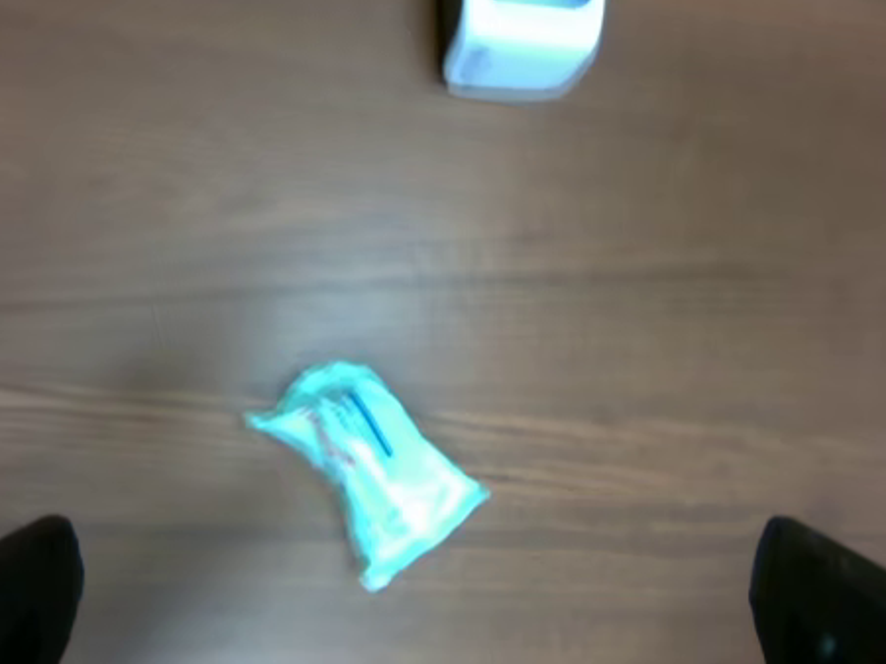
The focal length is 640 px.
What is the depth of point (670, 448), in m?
0.440
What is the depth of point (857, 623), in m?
0.066
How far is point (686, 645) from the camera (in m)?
0.431
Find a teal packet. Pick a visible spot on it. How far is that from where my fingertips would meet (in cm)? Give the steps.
Where the fingertips would meet: pixel (398, 553), depth ≈ 9.5 cm
Teal packet: pixel (338, 417), depth ≈ 34.7 cm
Ahead = object depth − fingertip depth = 34.7 − 9.5 = 25.2 cm
Right of the fingertips ≈ -3.5 cm
Down from the fingertips ≈ 1.5 cm
Straight-line distance = √(ahead² + right² + down²) = √(25.2² + (-3.5)² + 1.5²) = 25.5 cm
